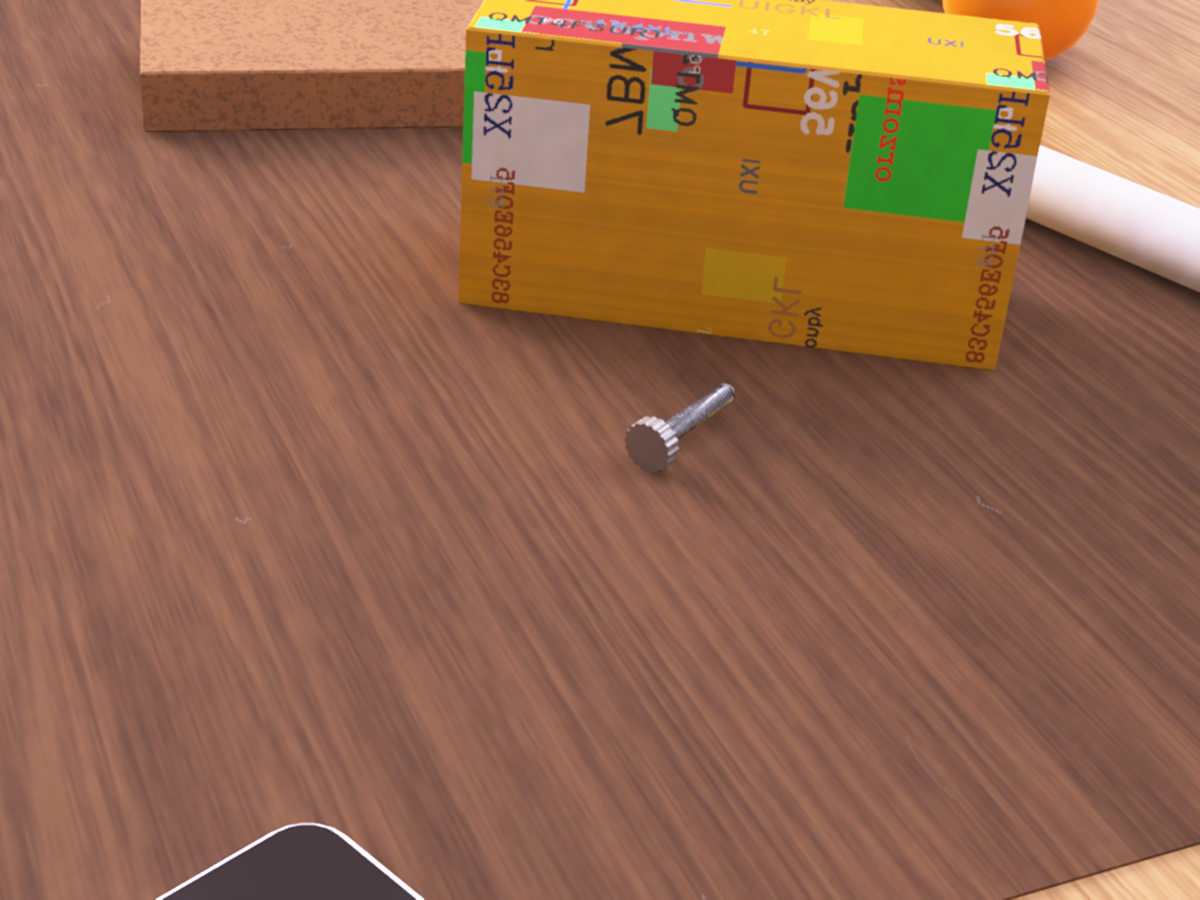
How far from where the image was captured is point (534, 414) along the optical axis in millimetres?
528

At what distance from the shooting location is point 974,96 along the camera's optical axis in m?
0.523

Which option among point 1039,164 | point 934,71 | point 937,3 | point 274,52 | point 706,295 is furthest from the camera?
point 937,3

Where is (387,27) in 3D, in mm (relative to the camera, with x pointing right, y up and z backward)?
(-81, 161, -720)

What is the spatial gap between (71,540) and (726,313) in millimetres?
208

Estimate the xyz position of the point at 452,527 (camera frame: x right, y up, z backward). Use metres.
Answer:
(-0.037, -0.020, -0.478)

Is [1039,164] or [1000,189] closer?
[1000,189]

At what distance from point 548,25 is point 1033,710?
23.9 centimetres

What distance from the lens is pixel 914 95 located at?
1.724ft

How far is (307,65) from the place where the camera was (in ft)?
2.235

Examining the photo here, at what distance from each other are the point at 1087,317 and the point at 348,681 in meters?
0.291

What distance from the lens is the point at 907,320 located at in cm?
56.1

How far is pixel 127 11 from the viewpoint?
30.84 inches

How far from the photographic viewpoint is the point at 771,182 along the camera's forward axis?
545mm

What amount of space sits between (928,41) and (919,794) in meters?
0.242

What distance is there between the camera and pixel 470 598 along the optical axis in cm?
45.3

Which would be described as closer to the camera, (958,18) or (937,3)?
(958,18)
